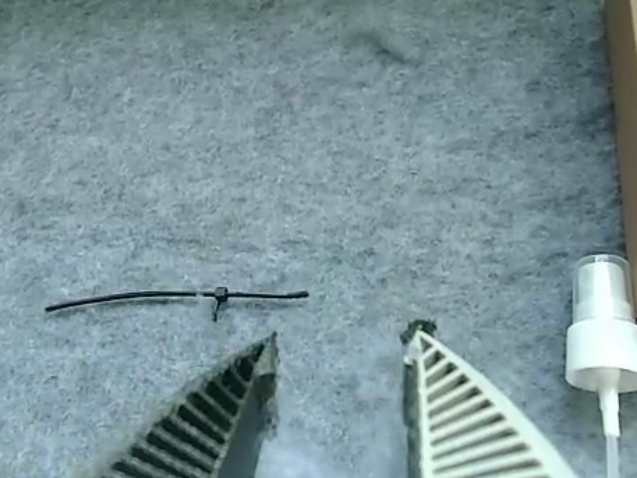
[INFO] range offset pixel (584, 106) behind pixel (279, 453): 4.7 centimeters
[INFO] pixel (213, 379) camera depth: 11.8 centimeters
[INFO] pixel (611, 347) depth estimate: 19.4 centimeters
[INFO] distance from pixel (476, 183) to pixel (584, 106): 5.5 centimeters
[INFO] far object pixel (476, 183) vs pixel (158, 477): pixel (476, 183)
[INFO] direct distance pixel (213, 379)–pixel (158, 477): 2.7 centimeters
